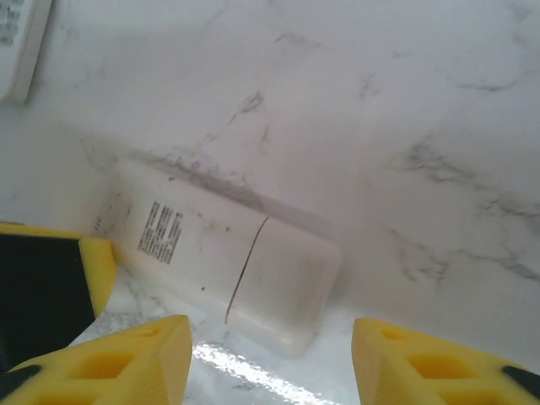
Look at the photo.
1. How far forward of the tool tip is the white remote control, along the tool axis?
Roughly 17.2 cm.
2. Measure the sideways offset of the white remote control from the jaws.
I'd say 16.1 cm left.
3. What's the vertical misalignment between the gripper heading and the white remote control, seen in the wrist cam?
Move 9.3 cm up.
